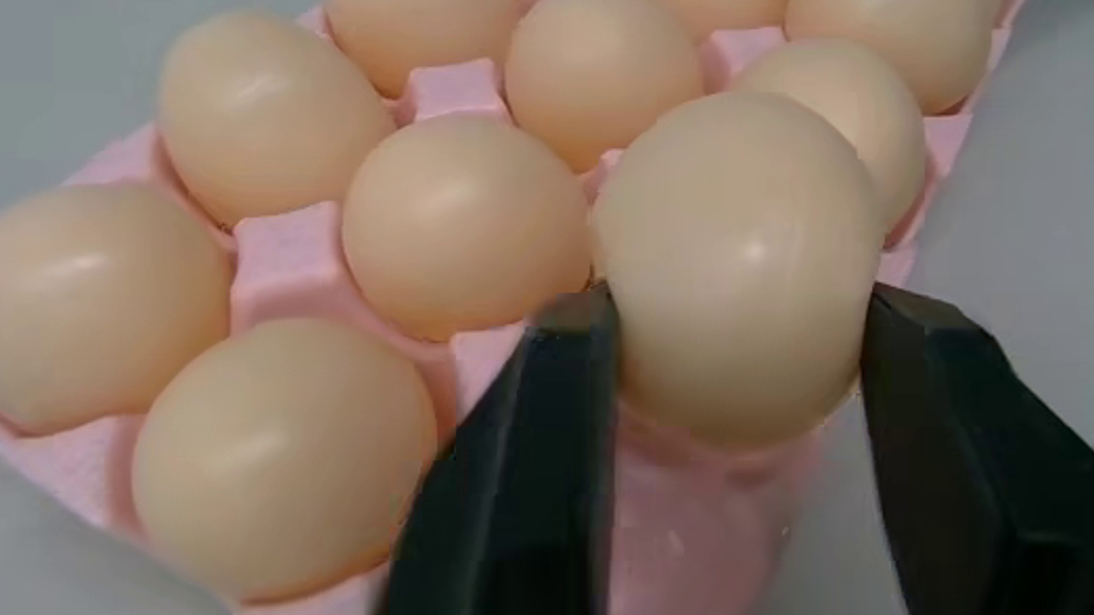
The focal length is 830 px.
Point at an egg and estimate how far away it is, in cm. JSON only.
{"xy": [105, 279], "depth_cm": 11.7}
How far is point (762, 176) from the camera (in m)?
0.102
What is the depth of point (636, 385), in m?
0.109
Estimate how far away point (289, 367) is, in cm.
10.7
